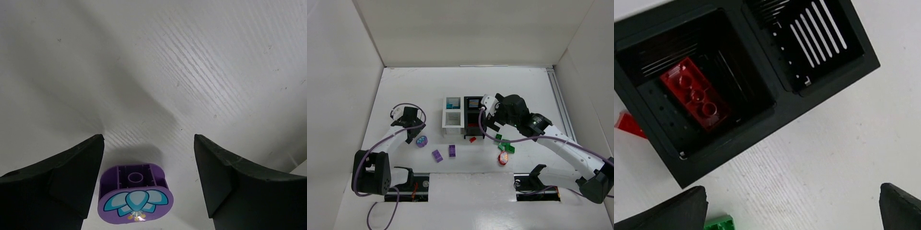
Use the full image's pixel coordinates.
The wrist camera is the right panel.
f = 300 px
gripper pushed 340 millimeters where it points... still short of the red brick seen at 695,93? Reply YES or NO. NO
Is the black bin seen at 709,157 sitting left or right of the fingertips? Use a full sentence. Aligning the TCP with the black bin seen at 709,157 requires a shift to the left.
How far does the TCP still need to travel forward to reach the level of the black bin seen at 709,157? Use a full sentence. Depth-wise, along the approach, the black bin seen at 709,157 lies in front of the fingers by 45 millimeters.
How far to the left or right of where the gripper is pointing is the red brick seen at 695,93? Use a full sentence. In the left-right direction, the red brick seen at 695,93 is displaced from the claw by 97 millimeters left.
